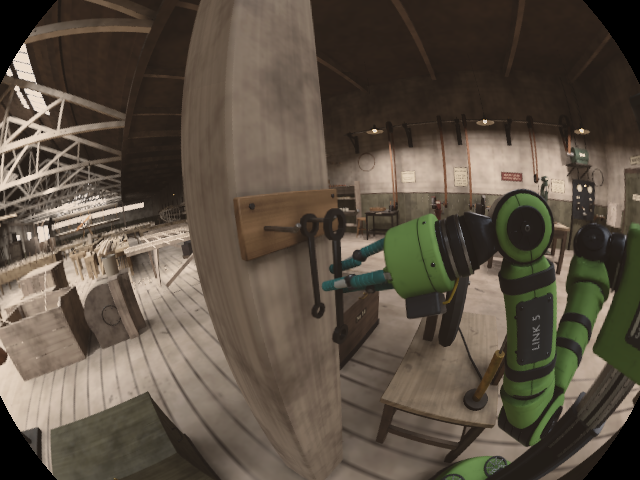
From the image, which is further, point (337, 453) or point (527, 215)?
point (337, 453)

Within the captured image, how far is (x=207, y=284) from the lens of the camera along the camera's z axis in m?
0.423

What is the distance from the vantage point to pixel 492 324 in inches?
40.31

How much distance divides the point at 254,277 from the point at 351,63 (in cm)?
590.8

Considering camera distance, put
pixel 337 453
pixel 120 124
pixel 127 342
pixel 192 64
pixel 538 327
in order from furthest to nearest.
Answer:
pixel 120 124
pixel 127 342
pixel 337 453
pixel 192 64
pixel 538 327

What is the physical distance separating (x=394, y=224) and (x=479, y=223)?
6.273 metres

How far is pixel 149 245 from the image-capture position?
11.328 ft

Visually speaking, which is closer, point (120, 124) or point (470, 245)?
point (470, 245)

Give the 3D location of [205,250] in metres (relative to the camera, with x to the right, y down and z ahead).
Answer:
(-0.226, 0.021, 0.382)

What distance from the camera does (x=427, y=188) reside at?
17.126 feet

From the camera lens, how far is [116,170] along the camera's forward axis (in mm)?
8795

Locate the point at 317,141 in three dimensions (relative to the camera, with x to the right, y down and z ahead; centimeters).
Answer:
(-0.5, -20.3, 41.1)

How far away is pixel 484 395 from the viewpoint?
563mm

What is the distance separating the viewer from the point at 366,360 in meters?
1.637

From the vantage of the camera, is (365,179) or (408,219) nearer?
(408,219)

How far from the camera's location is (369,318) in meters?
1.933

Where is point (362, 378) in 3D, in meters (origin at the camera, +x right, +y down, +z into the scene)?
(0.338, 1.101, 1.438)

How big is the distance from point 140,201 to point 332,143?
3878.1 cm

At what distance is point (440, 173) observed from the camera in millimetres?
4894

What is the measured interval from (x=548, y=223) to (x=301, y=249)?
371 millimetres

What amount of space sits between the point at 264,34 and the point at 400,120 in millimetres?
6210

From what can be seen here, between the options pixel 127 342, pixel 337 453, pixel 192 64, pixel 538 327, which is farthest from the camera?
pixel 127 342

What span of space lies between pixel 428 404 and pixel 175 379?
6.491ft
